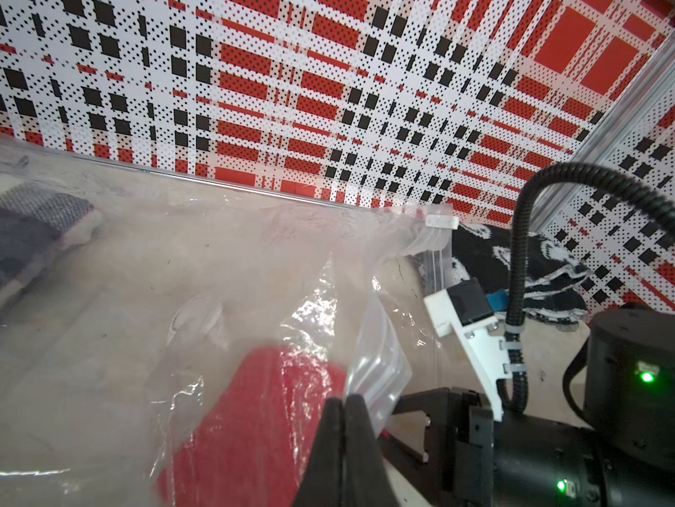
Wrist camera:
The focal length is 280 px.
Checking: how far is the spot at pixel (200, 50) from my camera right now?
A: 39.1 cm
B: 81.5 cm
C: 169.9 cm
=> A: 39.1 cm
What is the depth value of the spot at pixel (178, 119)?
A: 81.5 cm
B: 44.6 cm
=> B: 44.6 cm
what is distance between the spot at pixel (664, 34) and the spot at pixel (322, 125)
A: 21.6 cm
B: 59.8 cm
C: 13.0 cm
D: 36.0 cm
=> B: 59.8 cm
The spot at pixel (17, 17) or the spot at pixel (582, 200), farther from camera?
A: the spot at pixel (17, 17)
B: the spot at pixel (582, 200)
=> B: the spot at pixel (582, 200)
